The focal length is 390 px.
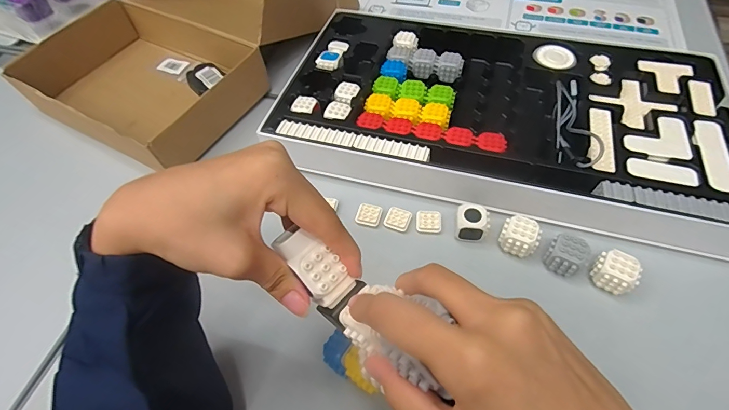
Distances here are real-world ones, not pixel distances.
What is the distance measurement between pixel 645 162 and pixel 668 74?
16.5cm

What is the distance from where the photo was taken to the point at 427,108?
49.7cm

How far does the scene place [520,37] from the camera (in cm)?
55.6

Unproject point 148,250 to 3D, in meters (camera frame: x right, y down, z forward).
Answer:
(-0.112, 0.024, 0.202)

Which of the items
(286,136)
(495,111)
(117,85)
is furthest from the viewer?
(117,85)

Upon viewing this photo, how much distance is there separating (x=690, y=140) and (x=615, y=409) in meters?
0.422

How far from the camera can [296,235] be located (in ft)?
0.760

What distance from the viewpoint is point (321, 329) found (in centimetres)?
38.5

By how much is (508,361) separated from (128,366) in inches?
7.98

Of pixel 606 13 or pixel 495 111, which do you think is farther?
pixel 606 13

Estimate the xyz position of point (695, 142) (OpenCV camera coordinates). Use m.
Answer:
(0.371, -0.070, 0.436)

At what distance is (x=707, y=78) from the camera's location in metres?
0.485

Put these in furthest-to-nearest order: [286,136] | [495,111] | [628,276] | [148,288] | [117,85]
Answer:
[117,85], [495,111], [286,136], [628,276], [148,288]

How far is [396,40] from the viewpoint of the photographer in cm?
58.4

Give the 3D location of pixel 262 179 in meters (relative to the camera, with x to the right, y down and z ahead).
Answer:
(-0.052, -0.013, 0.198)

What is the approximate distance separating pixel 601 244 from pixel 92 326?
1.455 ft

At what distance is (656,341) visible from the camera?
0.365 m

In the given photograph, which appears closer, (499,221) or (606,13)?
(499,221)

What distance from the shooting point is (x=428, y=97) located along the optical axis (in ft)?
1.680

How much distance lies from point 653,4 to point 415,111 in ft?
1.650

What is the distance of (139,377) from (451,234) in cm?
32.2

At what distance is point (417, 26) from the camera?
0.592m

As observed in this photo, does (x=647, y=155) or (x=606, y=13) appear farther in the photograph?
(x=606, y=13)
